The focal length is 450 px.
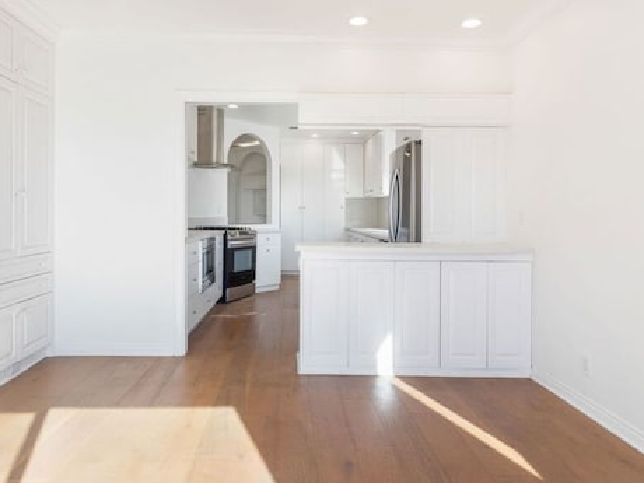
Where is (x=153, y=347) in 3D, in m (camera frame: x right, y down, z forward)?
(-1.41, 0.88, 3.69)

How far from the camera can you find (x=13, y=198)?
2.99m

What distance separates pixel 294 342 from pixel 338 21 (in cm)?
276

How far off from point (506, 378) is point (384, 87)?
8.12 ft

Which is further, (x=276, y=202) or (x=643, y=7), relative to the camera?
(x=276, y=202)

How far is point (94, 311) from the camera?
363 centimetres

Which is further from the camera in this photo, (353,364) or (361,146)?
(361,146)

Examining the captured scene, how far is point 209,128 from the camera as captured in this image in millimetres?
5915

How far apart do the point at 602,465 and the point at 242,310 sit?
12.9 ft

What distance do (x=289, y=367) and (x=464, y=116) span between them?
2.49m

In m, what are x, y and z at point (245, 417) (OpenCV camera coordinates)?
(-0.45, 1.02, 2.63)

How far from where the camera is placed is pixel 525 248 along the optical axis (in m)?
3.53

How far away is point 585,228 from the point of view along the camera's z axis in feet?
9.42

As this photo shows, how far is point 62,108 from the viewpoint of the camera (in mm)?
3493

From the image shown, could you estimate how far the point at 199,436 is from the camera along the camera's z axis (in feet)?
7.85

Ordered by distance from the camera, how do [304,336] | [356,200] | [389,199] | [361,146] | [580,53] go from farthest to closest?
1. [356,200]
2. [361,146]
3. [389,199]
4. [304,336]
5. [580,53]

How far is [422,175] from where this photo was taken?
3.90m

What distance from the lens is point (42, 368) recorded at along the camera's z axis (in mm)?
3312

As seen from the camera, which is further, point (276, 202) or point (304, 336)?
point (276, 202)

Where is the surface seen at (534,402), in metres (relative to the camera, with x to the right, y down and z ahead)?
(1.36, 1.03, 3.04)

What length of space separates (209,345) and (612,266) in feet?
10.2

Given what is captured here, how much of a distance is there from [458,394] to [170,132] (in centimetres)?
293

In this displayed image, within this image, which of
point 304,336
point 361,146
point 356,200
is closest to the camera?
point 304,336
